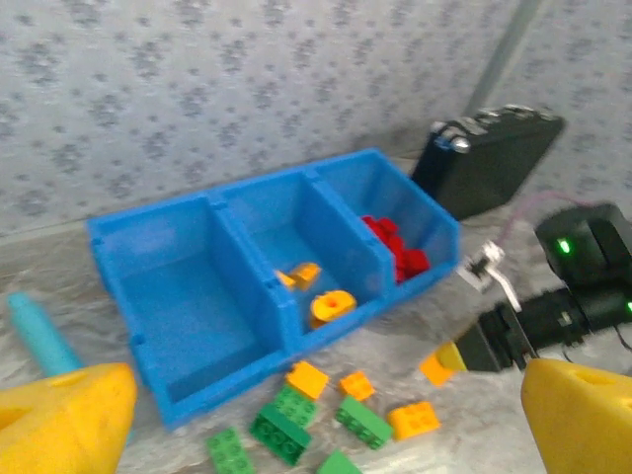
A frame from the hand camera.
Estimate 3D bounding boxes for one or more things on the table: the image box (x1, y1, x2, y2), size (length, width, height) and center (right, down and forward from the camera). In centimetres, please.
1. green toy block: [250, 404, 311, 466]; [6.2, 2.8, 3.7]; [-4.0, 21.6, 41.8] cm
2. green toy block: [336, 396, 393, 449]; [6.2, 2.4, 3.3]; [5.3, 21.8, 44.5] cm

